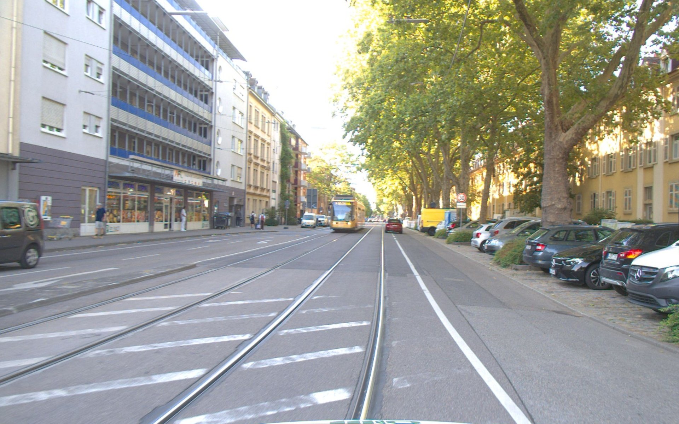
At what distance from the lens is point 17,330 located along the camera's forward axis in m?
7.40

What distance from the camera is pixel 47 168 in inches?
1010

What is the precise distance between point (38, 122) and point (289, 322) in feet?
70.3

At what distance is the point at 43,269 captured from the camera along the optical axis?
15.6 meters

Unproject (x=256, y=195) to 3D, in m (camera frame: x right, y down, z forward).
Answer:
(-10.48, -1.52, 67.74)

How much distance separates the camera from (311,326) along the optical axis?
802cm

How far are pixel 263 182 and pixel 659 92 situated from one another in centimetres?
4691

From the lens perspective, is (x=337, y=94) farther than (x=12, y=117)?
Yes

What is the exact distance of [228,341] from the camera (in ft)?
22.7

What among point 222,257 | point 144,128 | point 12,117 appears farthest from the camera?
point 144,128

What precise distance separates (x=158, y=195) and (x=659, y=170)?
33.0 meters

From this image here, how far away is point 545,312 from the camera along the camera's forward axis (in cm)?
1052

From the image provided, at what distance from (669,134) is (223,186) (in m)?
36.7

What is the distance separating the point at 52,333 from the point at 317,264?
1127 cm

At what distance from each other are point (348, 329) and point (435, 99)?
2710cm

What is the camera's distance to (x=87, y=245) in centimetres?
2570

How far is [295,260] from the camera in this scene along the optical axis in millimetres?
19680

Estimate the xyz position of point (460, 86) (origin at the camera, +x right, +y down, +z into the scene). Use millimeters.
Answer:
(5221, -5270, 25821)

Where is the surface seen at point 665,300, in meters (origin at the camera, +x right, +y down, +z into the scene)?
(5.19, 1.42, 9.26)

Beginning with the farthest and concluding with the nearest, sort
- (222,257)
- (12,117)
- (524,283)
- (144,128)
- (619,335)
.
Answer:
(144,128), (12,117), (222,257), (524,283), (619,335)

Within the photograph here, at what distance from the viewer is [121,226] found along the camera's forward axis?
33298 mm

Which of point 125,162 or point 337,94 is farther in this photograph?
point 337,94

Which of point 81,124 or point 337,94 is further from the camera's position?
point 337,94
